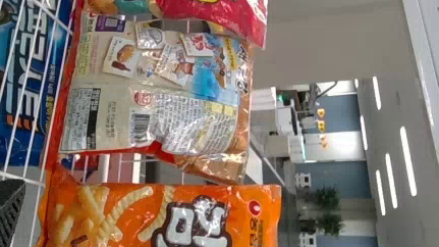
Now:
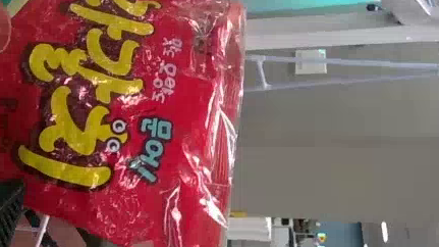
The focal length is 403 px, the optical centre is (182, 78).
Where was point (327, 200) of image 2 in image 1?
[321, 65]
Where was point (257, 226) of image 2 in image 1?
[265, 96]
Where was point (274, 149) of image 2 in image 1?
[274, 26]
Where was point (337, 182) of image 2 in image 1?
[329, 48]
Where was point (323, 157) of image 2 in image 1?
[315, 28]
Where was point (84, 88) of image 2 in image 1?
out of view
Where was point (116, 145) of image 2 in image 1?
out of view
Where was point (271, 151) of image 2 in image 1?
[272, 28]
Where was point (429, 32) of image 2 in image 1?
out of view
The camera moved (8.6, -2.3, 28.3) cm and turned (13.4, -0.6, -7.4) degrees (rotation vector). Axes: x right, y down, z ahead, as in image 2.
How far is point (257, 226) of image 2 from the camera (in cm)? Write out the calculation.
Same point in image 1: (265, 96)
Lens distortion: small
Corrected for the turn = (265, 96) rotated by (-13.4, 0.6, 7.4) degrees = (264, 205)
Parallax in y = 205 - 226 = -21 px
Pixels from centre = 205 - 78 = 127 px
Depth = (focal length * move down - pixels from centre * move ahead) / parallax = (403 * (-2.3) - 127 * 28.3) / (-21) = (-926.9 - 3594.1) / (-21) = -4521 / (-21) = 215.3 cm
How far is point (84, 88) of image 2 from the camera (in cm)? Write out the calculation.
Same point in image 1: out of view, so can't triangulate
Depth by eye ≈ 19.0 cm
